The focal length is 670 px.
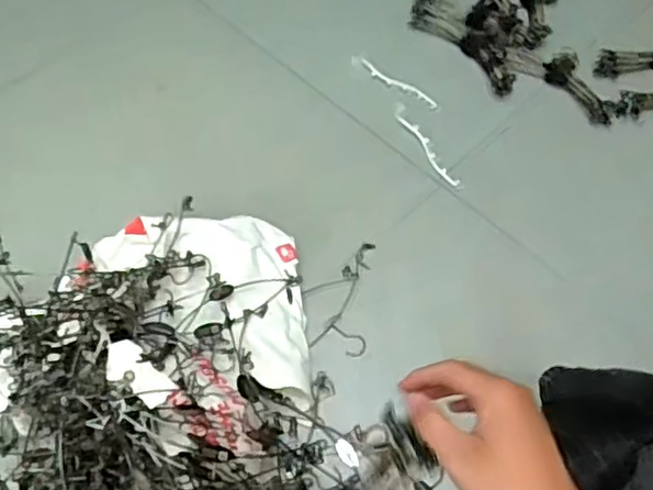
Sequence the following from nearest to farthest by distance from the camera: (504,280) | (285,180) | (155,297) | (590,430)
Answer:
1. (590,430)
2. (155,297)
3. (504,280)
4. (285,180)

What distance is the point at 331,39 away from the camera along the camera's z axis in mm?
1424

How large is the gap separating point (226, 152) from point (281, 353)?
0.424m

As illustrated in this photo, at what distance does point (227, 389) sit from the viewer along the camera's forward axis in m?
0.916

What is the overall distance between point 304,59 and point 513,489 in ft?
3.734

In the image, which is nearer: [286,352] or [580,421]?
[580,421]

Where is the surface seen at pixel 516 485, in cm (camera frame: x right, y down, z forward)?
(11.8, 14.9, 40.9)

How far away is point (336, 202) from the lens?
1189 mm

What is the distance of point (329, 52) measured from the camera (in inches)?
55.18

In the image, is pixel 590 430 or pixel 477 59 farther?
pixel 477 59

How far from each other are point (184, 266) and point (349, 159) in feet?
1.331

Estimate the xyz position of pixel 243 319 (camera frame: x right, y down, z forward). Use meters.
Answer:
(-0.125, 0.111, 1.009)

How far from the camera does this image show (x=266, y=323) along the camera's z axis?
1.020 m

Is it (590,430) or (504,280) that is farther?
(504,280)

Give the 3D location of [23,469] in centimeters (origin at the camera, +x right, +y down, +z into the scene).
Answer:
(-39.0, 28.9, 88.3)

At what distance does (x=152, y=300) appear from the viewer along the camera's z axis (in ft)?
3.270

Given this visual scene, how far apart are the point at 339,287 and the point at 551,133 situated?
0.550 meters

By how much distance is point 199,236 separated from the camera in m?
1.043

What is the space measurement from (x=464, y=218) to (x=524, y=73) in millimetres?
374

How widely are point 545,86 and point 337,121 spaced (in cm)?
42.5

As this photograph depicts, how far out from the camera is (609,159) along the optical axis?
1276mm

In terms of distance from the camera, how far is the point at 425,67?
1.355 m

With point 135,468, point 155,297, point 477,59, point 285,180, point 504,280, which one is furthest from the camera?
point 477,59
